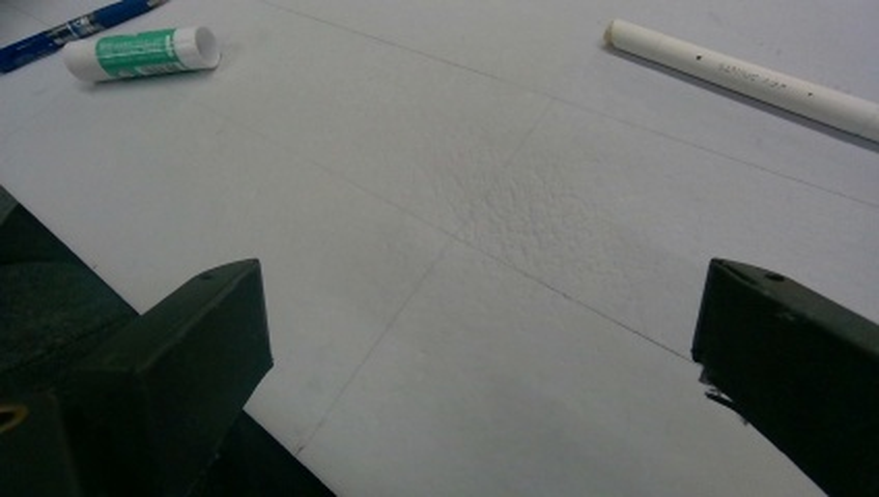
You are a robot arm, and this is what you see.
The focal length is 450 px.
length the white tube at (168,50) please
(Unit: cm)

Lengthwise, the white tube at (168,50) comes in at around 10.0 centimeters.

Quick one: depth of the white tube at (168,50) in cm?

Seen from the camera, the white tube at (168,50) lies at a depth of 27.6 centimeters.

